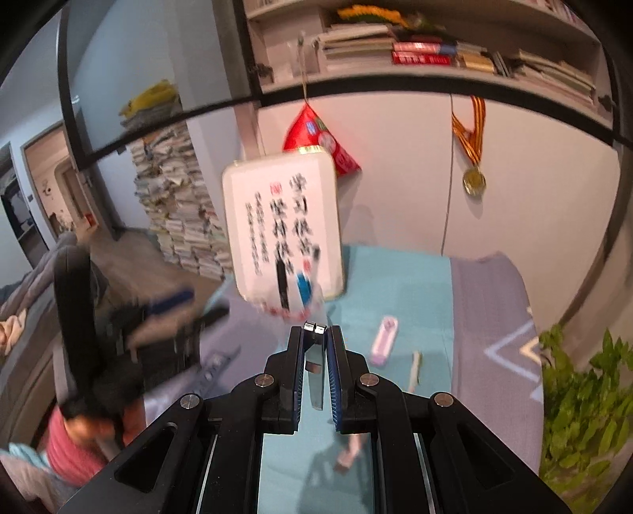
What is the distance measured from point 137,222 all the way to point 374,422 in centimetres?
313.3

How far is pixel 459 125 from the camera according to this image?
39.3 cm

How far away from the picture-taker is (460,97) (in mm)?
357

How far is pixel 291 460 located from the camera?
0.215m

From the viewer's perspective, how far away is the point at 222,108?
474 mm

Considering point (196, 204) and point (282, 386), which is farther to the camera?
point (196, 204)

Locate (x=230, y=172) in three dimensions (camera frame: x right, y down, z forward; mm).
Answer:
(-143, -167, 375)

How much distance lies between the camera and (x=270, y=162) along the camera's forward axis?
360mm

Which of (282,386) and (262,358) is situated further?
(262,358)

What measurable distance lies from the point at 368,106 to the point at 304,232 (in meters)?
0.363

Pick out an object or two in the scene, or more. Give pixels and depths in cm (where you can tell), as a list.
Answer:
- thin silvery metal ruler-like strip (315,374)
- cup (295,295)
- green plant (586,399)
- pale pen (414,370): 27.7 cm
- eraser (385,341): 31.1 cm

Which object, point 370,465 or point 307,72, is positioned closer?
point 370,465

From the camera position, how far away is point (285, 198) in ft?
1.220

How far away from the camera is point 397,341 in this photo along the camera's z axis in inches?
12.66

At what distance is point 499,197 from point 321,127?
0.464 m

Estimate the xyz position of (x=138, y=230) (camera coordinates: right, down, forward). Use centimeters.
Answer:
(-212.3, -47.7, 236.5)

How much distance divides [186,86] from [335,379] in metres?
0.861

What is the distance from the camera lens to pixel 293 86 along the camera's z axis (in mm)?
515
